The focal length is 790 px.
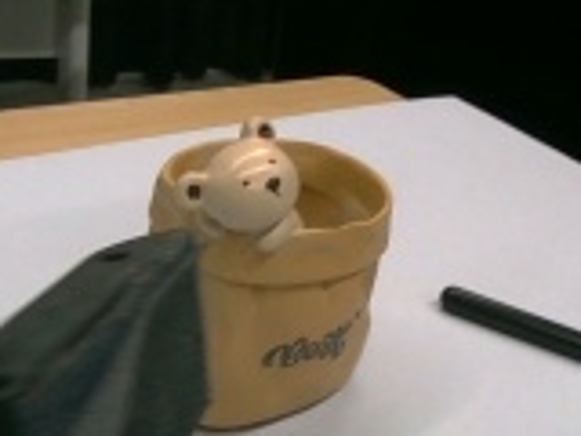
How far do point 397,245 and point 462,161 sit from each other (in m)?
0.14

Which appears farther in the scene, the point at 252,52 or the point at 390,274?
the point at 252,52

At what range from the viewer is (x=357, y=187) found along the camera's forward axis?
0.29 m

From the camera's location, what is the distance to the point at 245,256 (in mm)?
241

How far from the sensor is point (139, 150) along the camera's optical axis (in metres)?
0.45

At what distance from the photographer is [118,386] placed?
0.07 m

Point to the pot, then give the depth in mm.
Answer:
(277, 292), 248 mm

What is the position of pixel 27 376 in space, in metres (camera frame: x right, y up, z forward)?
(-0.020, -0.012, 0.067)

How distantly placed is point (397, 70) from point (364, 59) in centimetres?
9.7

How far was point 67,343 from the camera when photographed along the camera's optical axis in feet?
0.24

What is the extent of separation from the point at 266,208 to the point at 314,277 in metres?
0.03

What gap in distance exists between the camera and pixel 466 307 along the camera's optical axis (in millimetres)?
347

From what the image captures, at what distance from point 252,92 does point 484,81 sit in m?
0.93

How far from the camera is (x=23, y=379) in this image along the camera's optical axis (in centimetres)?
6.7

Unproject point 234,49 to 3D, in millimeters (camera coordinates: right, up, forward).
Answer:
(-161, 527, 2565)

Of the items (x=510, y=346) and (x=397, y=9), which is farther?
(x=397, y=9)

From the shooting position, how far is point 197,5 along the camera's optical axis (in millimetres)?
2410

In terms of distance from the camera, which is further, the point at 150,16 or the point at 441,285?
the point at 150,16
